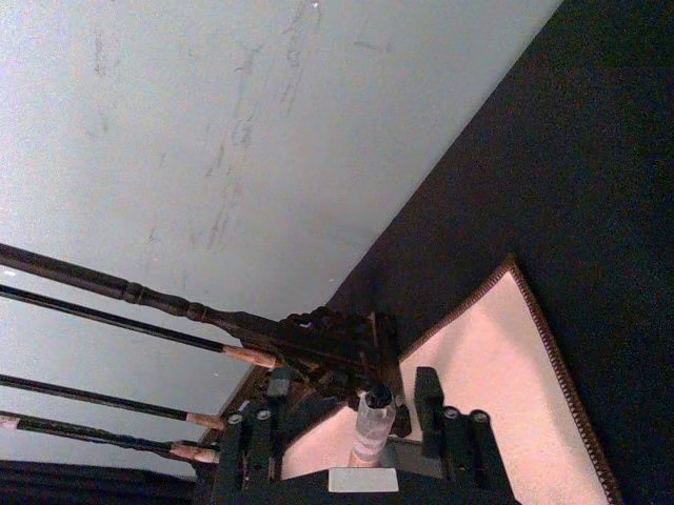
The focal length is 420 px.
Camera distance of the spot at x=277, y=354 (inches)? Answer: Approximately 11.5 inches.
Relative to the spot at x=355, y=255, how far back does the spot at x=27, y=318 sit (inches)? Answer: 3.0 inches, approximately.
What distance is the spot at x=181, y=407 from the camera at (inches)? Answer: 29.5 inches from the camera.
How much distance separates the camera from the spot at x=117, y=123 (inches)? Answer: About 13.9 inches.
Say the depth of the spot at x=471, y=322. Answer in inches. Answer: About 10.6 inches.
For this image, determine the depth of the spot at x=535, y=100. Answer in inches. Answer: Looks like 11.1 inches.
